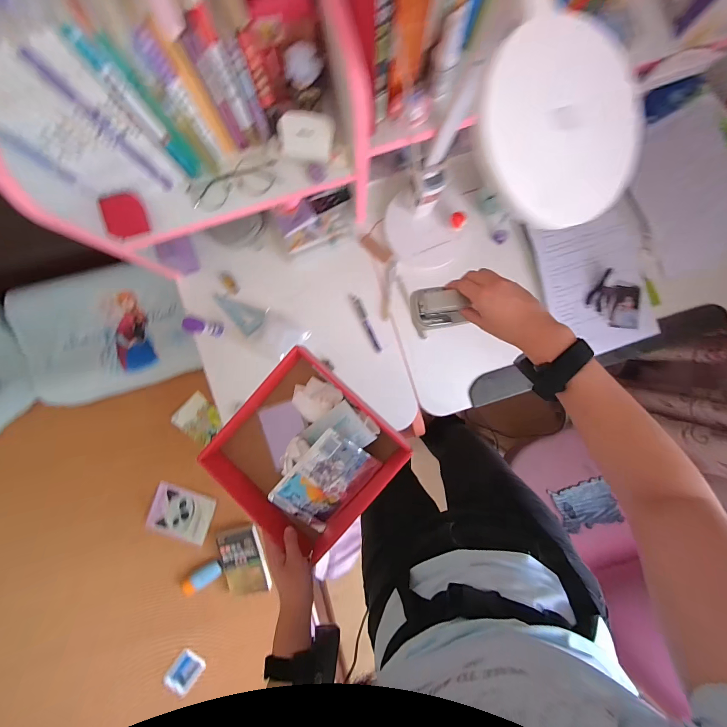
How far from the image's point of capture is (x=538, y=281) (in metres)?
0.693

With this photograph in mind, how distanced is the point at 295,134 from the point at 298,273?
24.9cm

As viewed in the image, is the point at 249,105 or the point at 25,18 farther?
the point at 249,105

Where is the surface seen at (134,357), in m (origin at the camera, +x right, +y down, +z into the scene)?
(-0.550, -0.014, 0.811)

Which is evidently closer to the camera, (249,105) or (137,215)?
(249,105)

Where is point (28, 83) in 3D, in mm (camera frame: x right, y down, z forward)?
(-311, -260, 314)

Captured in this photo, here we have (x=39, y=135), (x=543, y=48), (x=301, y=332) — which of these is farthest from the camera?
(x=301, y=332)

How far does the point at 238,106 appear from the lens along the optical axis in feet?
1.417

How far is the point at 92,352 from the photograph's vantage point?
0.859m

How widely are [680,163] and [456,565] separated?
34.88 inches

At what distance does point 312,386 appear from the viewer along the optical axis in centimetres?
49.5

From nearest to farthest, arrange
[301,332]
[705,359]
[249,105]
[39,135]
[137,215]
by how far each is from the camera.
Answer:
1. [39,135]
2. [249,105]
3. [137,215]
4. [301,332]
5. [705,359]

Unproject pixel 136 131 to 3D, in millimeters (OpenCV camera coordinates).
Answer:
(-270, -276, 401)

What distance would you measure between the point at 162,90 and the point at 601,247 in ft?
2.573

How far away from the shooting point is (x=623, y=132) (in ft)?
0.962

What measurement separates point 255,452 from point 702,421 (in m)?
1.006

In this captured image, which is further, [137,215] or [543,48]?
[137,215]

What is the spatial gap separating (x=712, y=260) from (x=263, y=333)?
94.2cm

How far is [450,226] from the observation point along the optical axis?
2.231 ft

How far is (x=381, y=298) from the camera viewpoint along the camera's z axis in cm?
70.4

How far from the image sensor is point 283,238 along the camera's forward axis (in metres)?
0.660

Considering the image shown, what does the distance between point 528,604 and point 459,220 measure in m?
0.615

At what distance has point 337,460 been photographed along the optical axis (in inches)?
18.45
